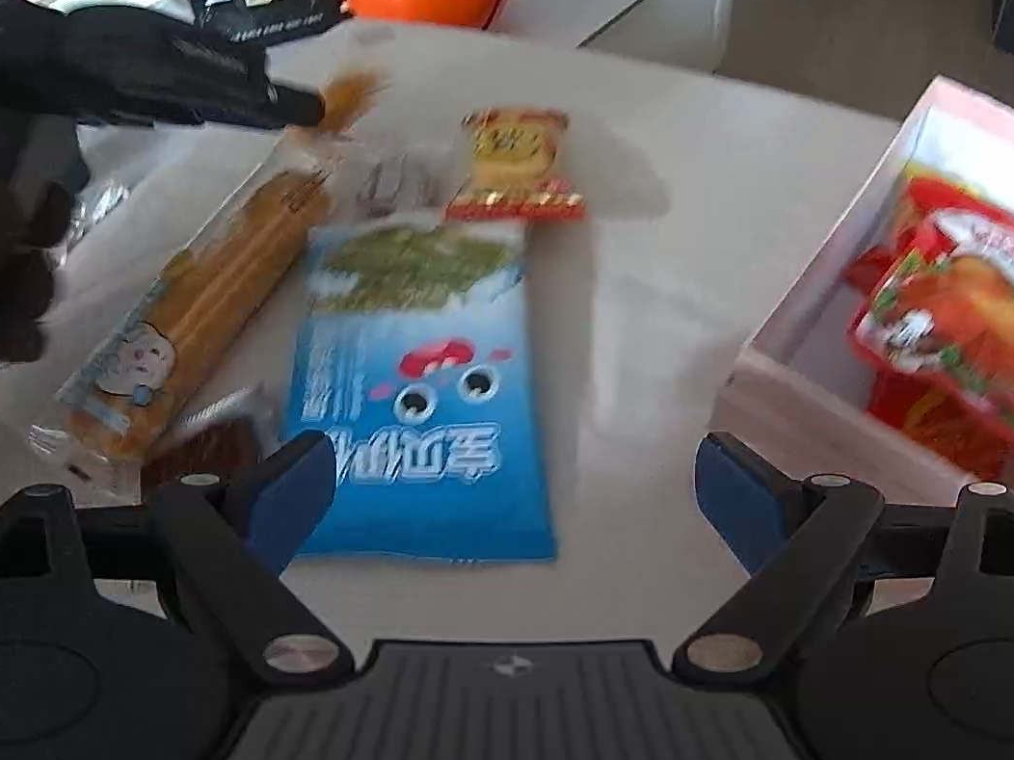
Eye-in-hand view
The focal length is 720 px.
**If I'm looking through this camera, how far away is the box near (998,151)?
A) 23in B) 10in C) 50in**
B

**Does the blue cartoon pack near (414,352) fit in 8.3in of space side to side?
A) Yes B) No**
A

